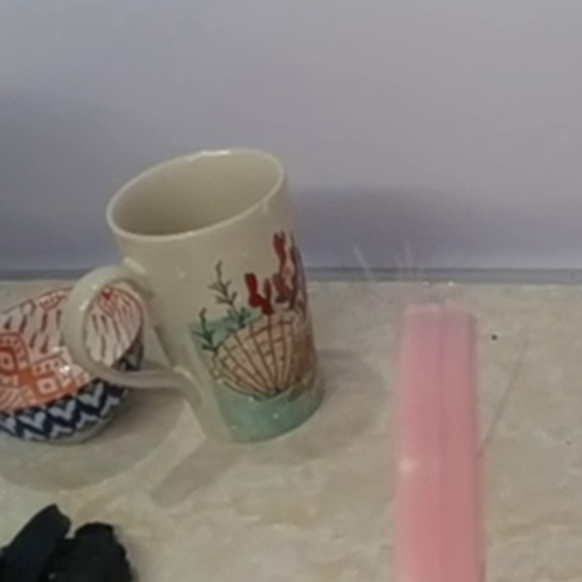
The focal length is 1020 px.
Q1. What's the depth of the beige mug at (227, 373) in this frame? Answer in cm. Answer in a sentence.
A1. Relative to the camera, the beige mug at (227, 373) sits at a depth of 52.2 cm.

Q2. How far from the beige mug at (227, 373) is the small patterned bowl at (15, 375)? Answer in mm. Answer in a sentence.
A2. A straight line from the small patterned bowl at (15, 375) to the beige mug at (227, 373) would be 166 mm long.

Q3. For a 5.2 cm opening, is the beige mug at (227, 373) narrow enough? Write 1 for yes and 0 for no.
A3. 0

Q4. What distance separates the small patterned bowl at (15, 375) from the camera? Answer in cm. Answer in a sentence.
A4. Seen from the camera, the small patterned bowl at (15, 375) lies at a depth of 59.8 cm.

